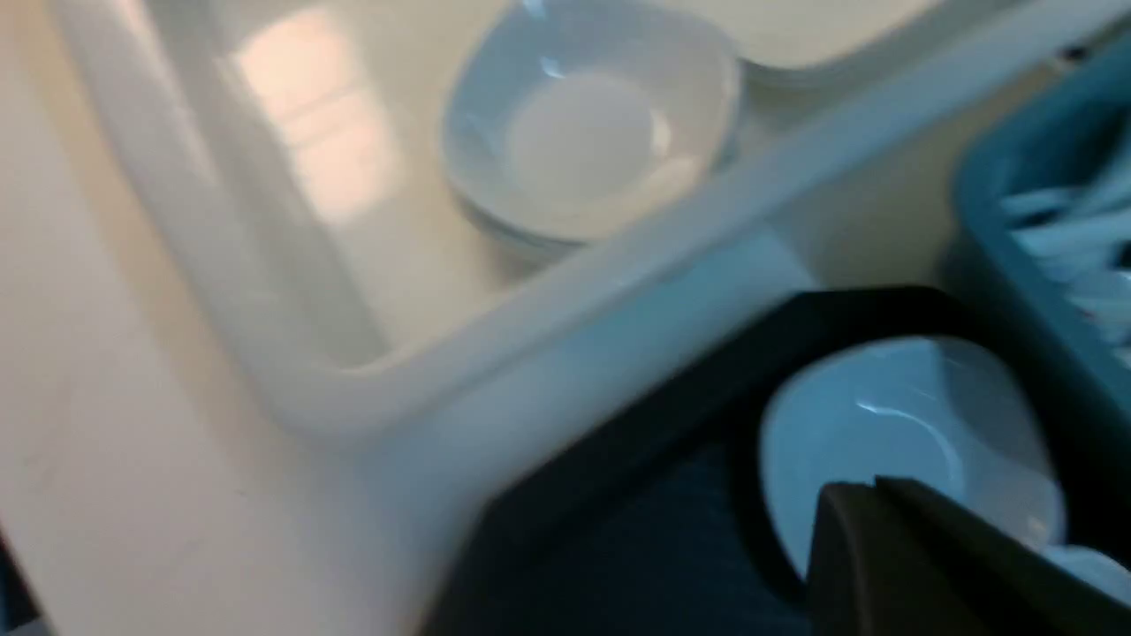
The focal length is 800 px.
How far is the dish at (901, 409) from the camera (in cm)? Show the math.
Physical size ≈ 12.4 cm
Opposite edges: (760, 469), (1040, 436)
Size in pixels = √((1040 − 760)² + (469 − 436)²) = 282 px
Distance from the camera = focal length × physical size ÷ size in pixels = 800 × 12.4 ÷ 282 = 35.2 cm
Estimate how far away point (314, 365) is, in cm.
25.3
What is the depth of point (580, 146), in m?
0.37
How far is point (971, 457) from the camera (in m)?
0.37
